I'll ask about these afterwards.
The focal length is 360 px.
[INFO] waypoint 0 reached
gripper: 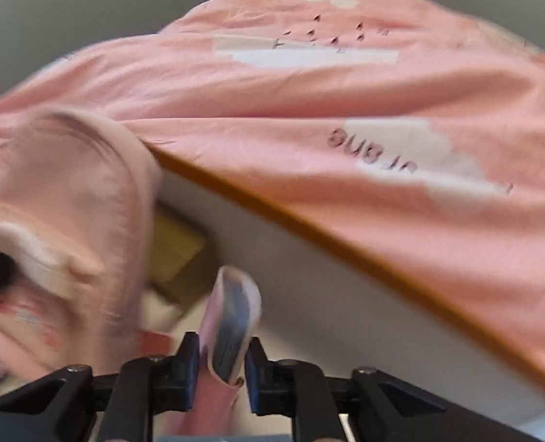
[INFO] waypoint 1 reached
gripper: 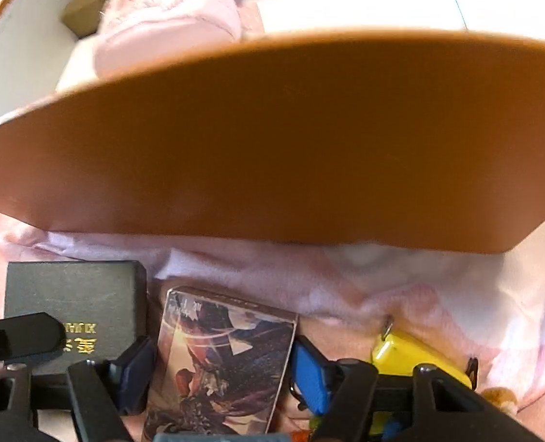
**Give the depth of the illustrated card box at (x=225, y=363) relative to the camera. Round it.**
12 centimetres

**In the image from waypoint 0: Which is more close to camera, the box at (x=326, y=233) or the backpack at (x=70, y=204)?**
the backpack

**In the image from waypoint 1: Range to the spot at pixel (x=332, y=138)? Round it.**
8 centimetres

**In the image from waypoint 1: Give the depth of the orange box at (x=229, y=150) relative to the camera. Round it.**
10 centimetres

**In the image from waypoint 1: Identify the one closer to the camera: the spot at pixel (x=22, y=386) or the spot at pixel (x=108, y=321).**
the spot at pixel (x=22, y=386)

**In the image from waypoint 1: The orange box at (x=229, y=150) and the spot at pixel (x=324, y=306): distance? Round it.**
9 centimetres

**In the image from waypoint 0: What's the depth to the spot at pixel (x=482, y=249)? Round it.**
25 centimetres

